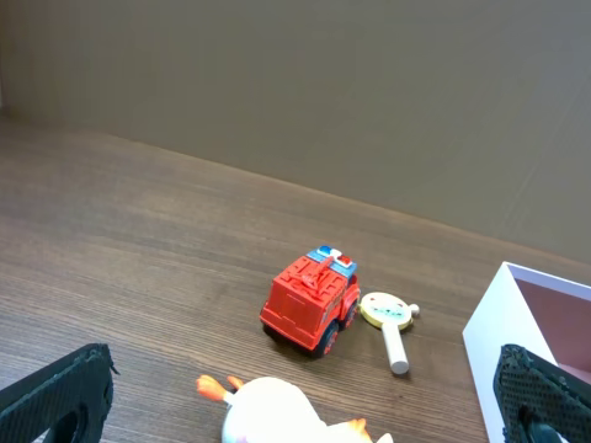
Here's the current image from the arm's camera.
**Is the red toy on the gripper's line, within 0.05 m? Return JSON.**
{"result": false}

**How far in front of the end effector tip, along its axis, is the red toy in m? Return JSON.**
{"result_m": 0.168}

